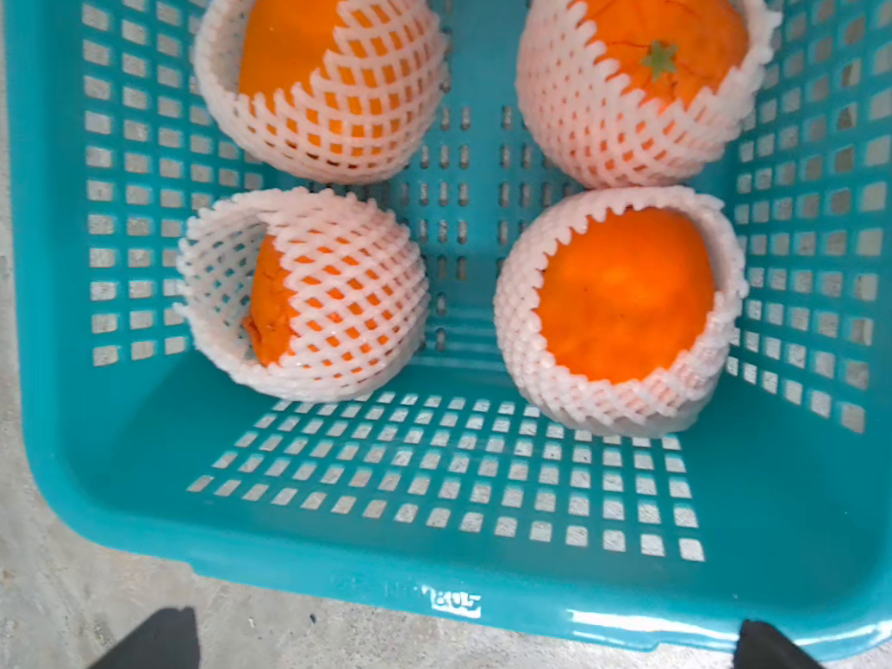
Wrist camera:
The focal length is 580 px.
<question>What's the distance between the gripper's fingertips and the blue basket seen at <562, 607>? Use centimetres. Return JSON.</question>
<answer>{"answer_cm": 6.5}</answer>
